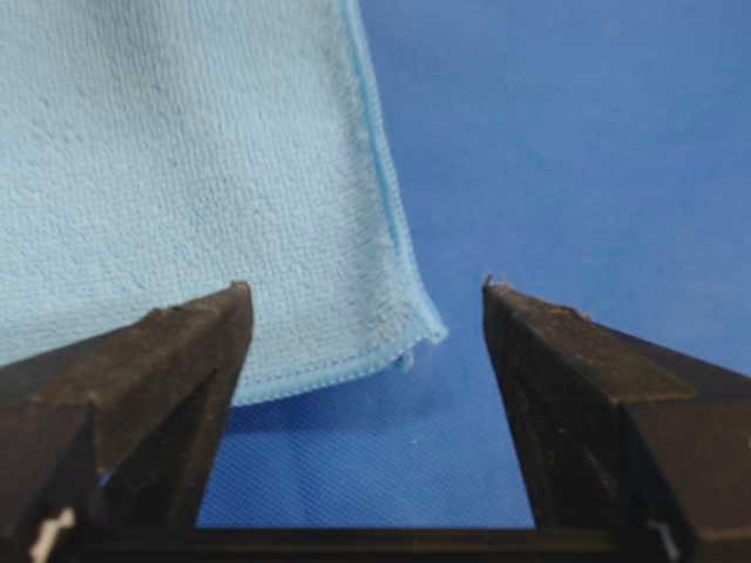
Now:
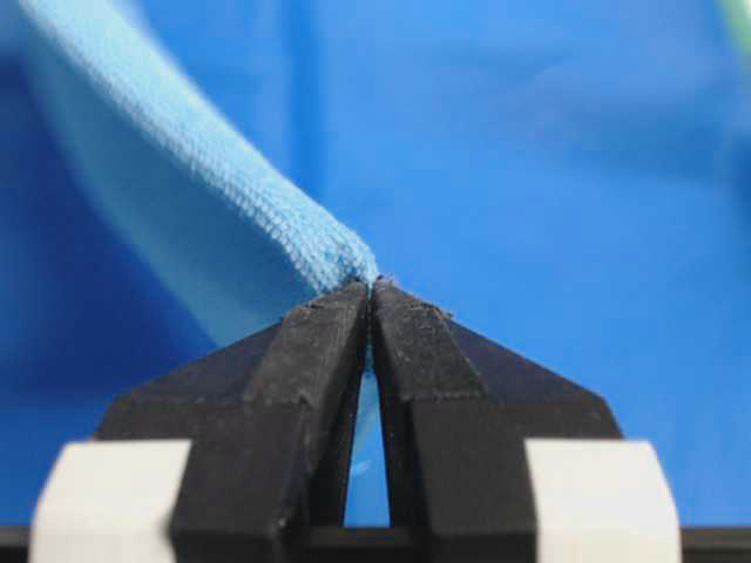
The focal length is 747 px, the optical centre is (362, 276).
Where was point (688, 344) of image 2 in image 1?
out of view
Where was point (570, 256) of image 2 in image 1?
out of view
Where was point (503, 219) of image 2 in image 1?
out of view
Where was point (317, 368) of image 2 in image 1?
on the gripper
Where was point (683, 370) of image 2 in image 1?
out of view
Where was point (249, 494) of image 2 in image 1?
on the gripper
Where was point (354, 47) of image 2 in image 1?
out of view
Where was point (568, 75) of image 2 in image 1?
out of view
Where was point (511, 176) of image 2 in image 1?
out of view
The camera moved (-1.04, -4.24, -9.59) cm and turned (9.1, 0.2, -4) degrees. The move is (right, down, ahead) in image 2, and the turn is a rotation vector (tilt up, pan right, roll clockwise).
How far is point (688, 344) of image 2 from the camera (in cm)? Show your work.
Same point in image 1: out of view, so can't triangulate
Depth by eye ≈ 34.5 cm
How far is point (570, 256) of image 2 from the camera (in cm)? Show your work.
Same point in image 1: out of view, so can't triangulate
Depth by eye ≈ 35.2 cm
